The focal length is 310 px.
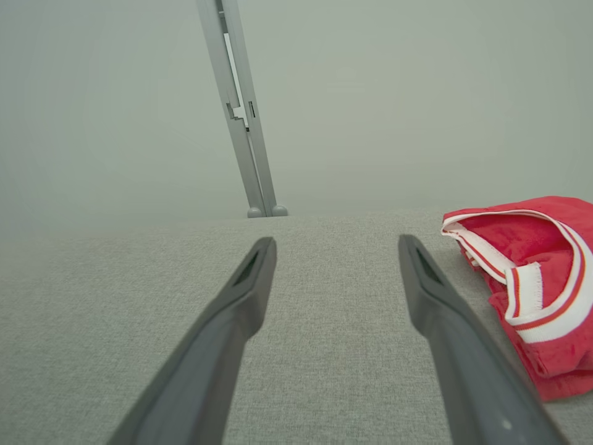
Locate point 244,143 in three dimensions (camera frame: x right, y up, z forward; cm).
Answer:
(-12.3, 19.1, 74.7)

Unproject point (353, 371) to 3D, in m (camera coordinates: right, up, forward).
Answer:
(0.041, -0.108, 0.219)

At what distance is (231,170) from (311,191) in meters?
0.208

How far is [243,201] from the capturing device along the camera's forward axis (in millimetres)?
822

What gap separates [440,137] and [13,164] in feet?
3.615

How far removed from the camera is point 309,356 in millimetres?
236

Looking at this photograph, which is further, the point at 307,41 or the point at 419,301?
the point at 307,41

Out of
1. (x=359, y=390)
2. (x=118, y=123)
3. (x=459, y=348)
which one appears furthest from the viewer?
(x=118, y=123)

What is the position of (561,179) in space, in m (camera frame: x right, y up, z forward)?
(0.637, 0.104, 0.668)

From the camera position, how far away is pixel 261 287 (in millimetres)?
91

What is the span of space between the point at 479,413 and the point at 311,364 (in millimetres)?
189

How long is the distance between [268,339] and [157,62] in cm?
67.8

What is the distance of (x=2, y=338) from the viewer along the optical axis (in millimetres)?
317

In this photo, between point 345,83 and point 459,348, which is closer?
point 459,348

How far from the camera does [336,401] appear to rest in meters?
0.204

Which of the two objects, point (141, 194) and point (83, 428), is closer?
point (83, 428)

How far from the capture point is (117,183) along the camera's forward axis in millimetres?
844

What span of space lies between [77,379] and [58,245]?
33.6 centimetres

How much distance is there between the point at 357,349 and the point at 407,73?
59.7 centimetres

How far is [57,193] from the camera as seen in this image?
88.4 centimetres

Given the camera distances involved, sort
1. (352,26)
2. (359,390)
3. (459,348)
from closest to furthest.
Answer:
(459,348)
(359,390)
(352,26)

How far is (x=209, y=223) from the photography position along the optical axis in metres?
0.496

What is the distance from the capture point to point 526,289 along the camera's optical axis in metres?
0.185
